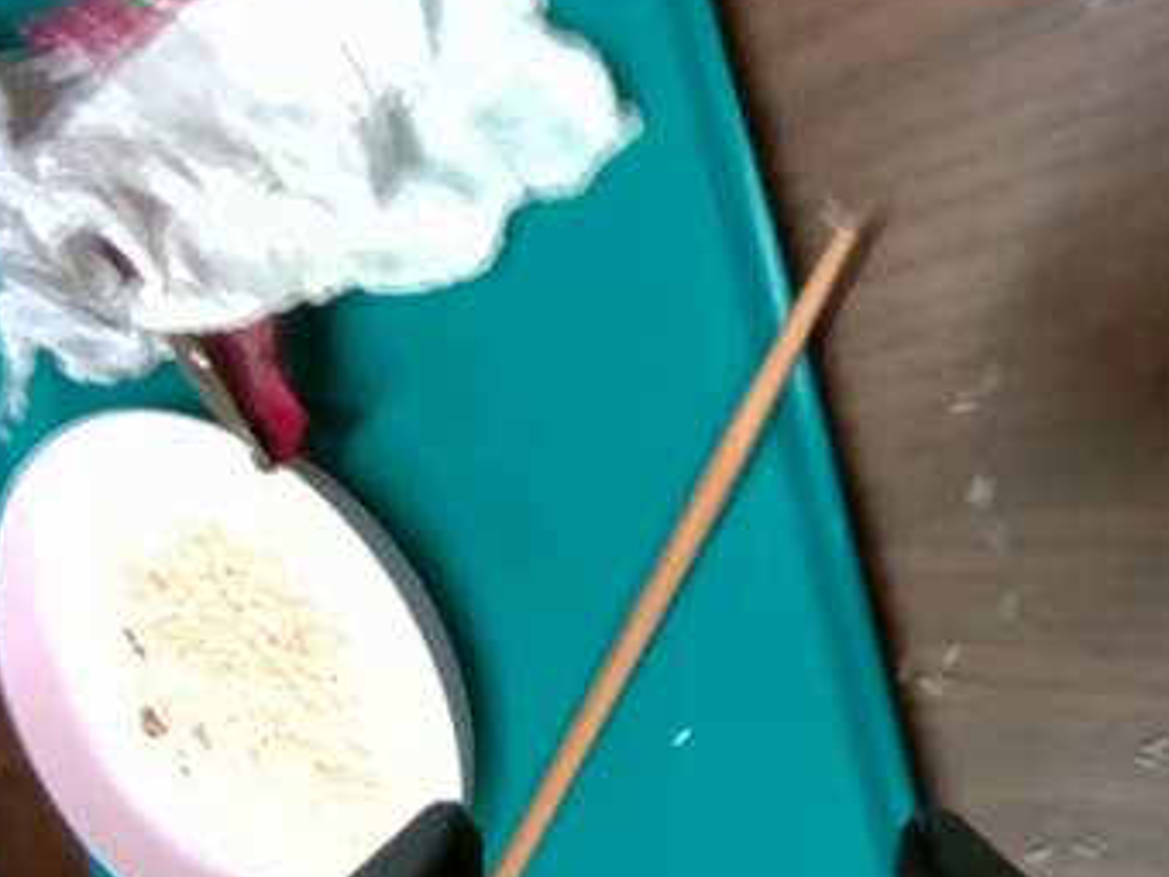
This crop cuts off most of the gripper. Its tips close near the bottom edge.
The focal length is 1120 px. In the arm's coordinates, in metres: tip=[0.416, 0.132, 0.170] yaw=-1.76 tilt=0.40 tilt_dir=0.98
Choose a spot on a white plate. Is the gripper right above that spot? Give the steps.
White plate: pixel (139, 472)
Where the gripper would land: (968, 415)
Error right in the picture ≈ -0.233 m
Error up in the picture ≈ -0.034 m
Picture right, in the arm's axes = (cos(yaw), sin(yaw)) = (cos(-1.76), sin(-1.76)) = (-0.188, -0.982)
Picture up, in the arm's axes = (-sin(yaw), cos(yaw)) = (0.982, -0.188)
Move = error right * picture right + error up * picture up = -0.233 * (-0.188, -0.982) + (-0.034) * (0.982, -0.188) = (0.010, 0.235) m
Target = tip + move = (0.416, 0.132) + (0.010, 0.235) = (0.426, 0.367) m
Distance to move = sqrt(0.010^2 + 0.235^2) = 0.235 m
Lined up (within 0.02 m)? 0.235 >= 0.02, so no
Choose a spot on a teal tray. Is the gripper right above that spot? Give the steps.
Teal tray: pixel (524, 393)
Where the gripper would land: (968, 415)
Error right in the picture ≈ -0.112 m
Error up in the picture ≈ -0.004 m
Picture right, in the arm's axes = (cos(yaw), sin(yaw)) = (cos(-1.76), sin(-1.76)) = (-0.188, -0.982)
Picture up, in the arm's axes = (-sin(yaw), cos(yaw)) = (0.982, -0.188)
Move = error right * picture right + error up * picture up = -0.112 * (-0.188, -0.982) + (-0.004) * (0.982, -0.188) = (0.017, 0.111) m
Target = tip + move = (0.416, 0.132) + (0.017, 0.111) = (0.433, 0.243) m
Distance to move = sqrt(0.017^2 + 0.111^2) = 0.112 m
Lined up (within 0.02 m)? 0.112 >= 0.02, so no
